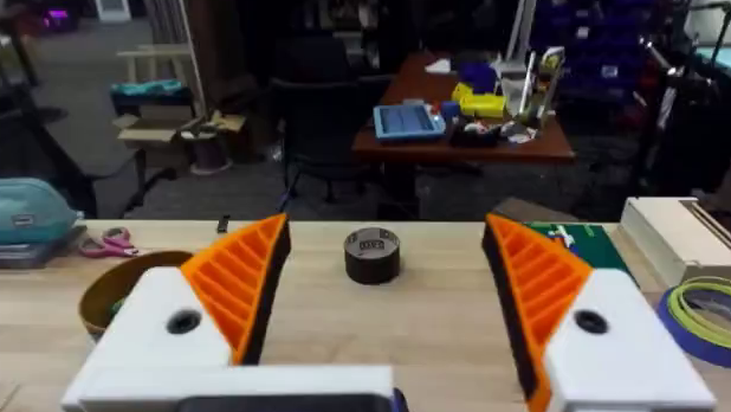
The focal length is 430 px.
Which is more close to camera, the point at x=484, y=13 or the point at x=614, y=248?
point at x=614, y=248

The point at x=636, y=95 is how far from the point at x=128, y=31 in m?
4.35

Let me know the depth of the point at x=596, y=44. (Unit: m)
3.43

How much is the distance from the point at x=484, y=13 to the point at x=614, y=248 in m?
3.25

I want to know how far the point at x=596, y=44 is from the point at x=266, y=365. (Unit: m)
3.82

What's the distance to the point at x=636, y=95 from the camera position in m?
3.42

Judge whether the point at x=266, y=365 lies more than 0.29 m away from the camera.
yep

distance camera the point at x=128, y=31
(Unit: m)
3.85

